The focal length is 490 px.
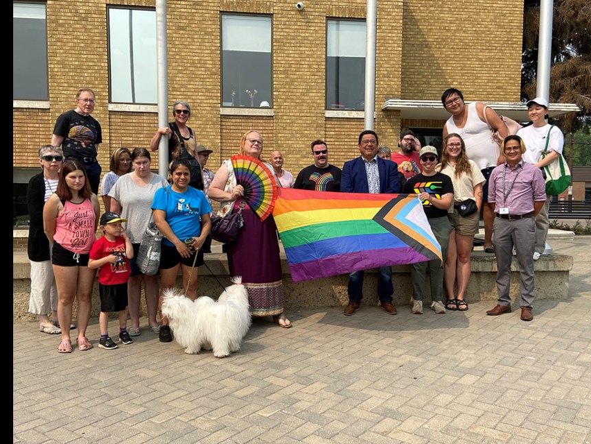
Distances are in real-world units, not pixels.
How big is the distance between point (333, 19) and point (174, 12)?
4.06 meters

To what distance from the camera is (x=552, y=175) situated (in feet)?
20.9

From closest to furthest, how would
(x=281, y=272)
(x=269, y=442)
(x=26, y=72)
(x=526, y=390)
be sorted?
1. (x=269, y=442)
2. (x=526, y=390)
3. (x=281, y=272)
4. (x=26, y=72)

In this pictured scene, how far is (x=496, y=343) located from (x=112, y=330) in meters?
4.31

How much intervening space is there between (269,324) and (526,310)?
3.17m

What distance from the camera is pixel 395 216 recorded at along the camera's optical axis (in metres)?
5.68

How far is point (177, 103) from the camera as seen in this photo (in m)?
5.99

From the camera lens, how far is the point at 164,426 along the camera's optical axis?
3412mm

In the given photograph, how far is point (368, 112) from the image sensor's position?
23.7ft

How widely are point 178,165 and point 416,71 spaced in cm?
1080

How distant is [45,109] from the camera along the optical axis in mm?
12104

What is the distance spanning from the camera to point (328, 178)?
6.39 metres

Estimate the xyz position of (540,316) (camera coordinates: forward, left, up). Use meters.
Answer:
(6.15, -3.14, -1.20)

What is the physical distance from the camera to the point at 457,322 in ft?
19.2

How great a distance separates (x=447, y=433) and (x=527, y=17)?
19.5m

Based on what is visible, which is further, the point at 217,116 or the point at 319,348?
the point at 217,116

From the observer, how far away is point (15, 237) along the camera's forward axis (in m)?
11.8

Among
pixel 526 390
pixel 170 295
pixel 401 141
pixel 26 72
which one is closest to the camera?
pixel 526 390

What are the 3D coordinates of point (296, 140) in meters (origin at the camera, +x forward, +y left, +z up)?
(12.70, -0.04, 2.12)

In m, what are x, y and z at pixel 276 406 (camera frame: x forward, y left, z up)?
(3.70, 0.14, -1.40)

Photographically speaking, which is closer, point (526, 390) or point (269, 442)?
point (269, 442)

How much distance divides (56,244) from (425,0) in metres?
12.7

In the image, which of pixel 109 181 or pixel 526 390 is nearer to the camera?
pixel 526 390
